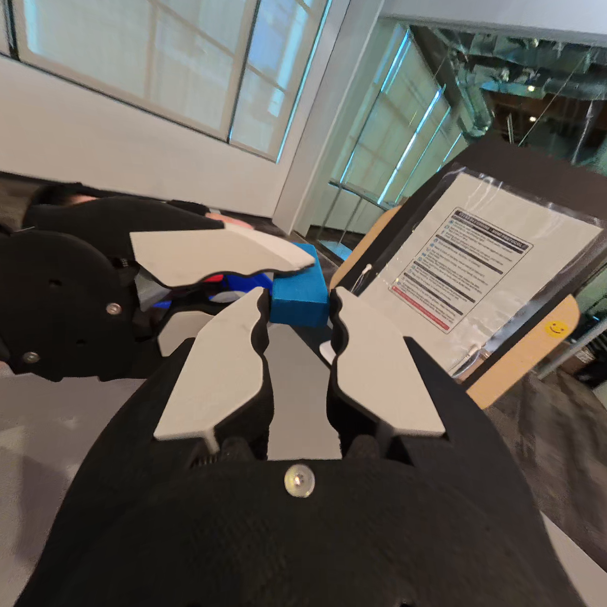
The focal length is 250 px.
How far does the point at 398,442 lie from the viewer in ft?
0.203

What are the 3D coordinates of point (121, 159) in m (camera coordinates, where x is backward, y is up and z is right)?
(-2.239, 1.266, -1.597)

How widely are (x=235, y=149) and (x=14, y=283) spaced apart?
3268 millimetres

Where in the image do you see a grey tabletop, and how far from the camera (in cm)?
[42,443], 26.7 cm

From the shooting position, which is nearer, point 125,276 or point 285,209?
point 125,276

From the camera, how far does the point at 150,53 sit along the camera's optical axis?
2021 mm

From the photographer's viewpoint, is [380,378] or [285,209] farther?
[285,209]

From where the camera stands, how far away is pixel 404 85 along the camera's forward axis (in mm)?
3913

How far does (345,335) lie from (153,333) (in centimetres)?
10.6

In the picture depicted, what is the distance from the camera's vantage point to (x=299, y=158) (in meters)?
3.312

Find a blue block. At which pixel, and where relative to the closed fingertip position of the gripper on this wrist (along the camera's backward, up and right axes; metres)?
(300, 302), offset (0.017, -0.006, 0.000)

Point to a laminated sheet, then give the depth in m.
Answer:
(460, 279), 0.420 m

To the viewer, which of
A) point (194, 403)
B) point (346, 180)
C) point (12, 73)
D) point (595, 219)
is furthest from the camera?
point (346, 180)

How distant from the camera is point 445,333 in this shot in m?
0.419

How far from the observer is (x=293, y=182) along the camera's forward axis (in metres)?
3.432

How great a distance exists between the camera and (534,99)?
3.499m

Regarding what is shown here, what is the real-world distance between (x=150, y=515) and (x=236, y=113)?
11.117 ft

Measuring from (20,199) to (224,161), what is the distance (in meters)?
1.731

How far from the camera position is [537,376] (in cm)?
310.0

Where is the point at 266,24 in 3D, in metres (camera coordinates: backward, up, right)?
(-2.382, 2.606, -0.344)
